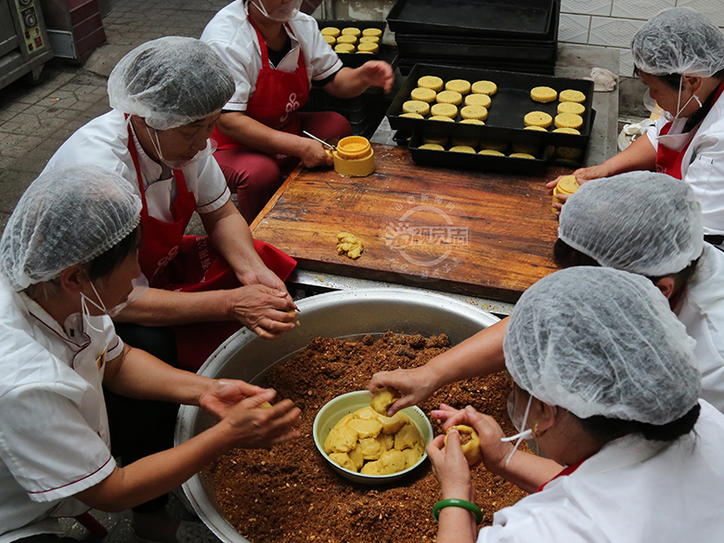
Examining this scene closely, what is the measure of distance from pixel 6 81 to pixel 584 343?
5.65m

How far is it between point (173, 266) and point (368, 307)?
0.84 metres

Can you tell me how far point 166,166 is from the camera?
2.46 m

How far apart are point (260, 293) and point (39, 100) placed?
4.43 m

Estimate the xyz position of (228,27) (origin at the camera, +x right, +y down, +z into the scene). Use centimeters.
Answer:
(-61, -113, 316)

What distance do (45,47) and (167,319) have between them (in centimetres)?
457

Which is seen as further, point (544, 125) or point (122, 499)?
point (544, 125)

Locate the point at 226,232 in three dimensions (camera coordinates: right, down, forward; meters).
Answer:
(-0.51, -0.15, 2.62)

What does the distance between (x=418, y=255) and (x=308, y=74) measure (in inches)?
57.9

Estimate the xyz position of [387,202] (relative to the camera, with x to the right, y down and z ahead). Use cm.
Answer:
(11, -30, 298)

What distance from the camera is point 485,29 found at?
3.88 meters

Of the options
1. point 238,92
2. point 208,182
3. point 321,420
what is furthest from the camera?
point 238,92

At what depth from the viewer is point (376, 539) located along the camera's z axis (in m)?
1.89

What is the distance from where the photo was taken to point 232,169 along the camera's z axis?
3.34 m

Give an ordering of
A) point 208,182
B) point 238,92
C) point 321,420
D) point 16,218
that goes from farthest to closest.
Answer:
point 238,92
point 208,182
point 321,420
point 16,218

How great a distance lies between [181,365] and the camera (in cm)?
252

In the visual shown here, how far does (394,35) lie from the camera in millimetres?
4048

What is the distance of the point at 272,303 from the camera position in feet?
7.37

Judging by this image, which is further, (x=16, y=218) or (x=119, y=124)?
(x=119, y=124)

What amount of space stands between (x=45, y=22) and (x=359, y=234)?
469cm

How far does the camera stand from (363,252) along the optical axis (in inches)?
105

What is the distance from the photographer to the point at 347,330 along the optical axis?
2.44m

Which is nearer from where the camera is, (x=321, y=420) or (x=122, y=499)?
(x=122, y=499)
